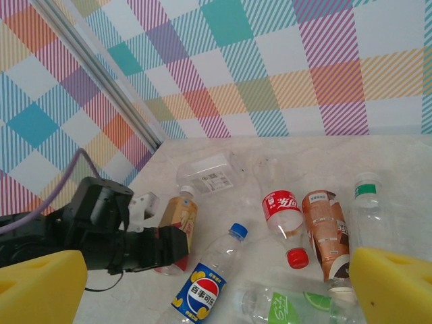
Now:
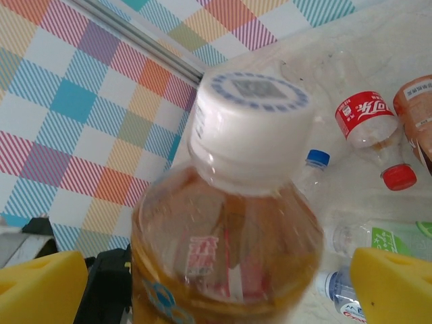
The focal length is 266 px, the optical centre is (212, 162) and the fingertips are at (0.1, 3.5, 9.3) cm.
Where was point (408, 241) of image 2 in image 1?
[296, 304]
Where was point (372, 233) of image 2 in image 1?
[272, 297]
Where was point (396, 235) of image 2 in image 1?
[289, 300]
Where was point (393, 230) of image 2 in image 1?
[287, 295]
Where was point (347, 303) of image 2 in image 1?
out of view
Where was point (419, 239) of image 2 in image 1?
[303, 304]
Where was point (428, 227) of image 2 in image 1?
[310, 296]
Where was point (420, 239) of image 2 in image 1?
[304, 304]
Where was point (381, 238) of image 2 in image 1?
[278, 301]
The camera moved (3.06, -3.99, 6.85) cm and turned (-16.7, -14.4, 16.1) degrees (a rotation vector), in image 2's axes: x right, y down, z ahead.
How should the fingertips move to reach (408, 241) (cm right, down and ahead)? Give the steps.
Match in image 1: (296, 304)
Lens distortion: small
With the camera's turn undone = (296, 304) rotated by (16.7, 14.4, -16.1) degrees = (393, 190)
Disparity in y = 190 - 241 = -51 px
Pixels from centre = 190 - 162 = 28 px
Depth = (focal length * move down - pixels from centre * move ahead) / disparity = (266 * (-3.99) - 28 * 6.85) / (-51) = (-1061.34 - 191.8) / (-51) = -1253.14 / (-51) = 24.6 cm
Right of the camera = (x - centre x) * depth / focal length = (408 - 212) * 24.6 / 266 = 18.1 cm
Down from the camera = (y - centre y) * depth / focal length = (241 - 162) * 24.6 / 266 = 7.3 cm
From the fingertips = (right, down, depth) - fingertips = (18.1, 7.3, 24.6) - (0.1, 3.5, 9.3) = (18.0, 3.8, 15.3) cm
Would closing now pinch that exact spot? no
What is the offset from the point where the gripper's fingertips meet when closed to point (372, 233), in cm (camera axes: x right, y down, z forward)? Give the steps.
Match in image 1: (272, 297)
Lens distortion: small
With the camera's turn undone = (272, 297) rotated by (16.7, 14.4, -16.1) degrees = (365, 189)
Disparity in y = 189 - 233 = -44 px
Pixels from centre = 189 - 162 = 27 px
Depth = (focal length * move down - pixels from centre * move ahead) / disparity = (266 * (-3.99) - 27 * 6.85) / (-44) = (-1061.34 - 184.95) / (-44) = -1246.29 / (-44) = 28.3 cm
Right of the camera = (x - centre x) * depth / focal length = (372 - 212) * 28.3 / 266 = 17.0 cm
Down from the camera = (y - centre y) * depth / focal length = (233 - 162) * 28.3 / 266 = 7.6 cm
From the fingertips = (right, down, depth) - fingertips = (17.0, 7.6, 28.3) - (0.1, 3.5, 9.3) = (16.9, 4.1, 19.0) cm
Would closing now pinch that exact spot? no
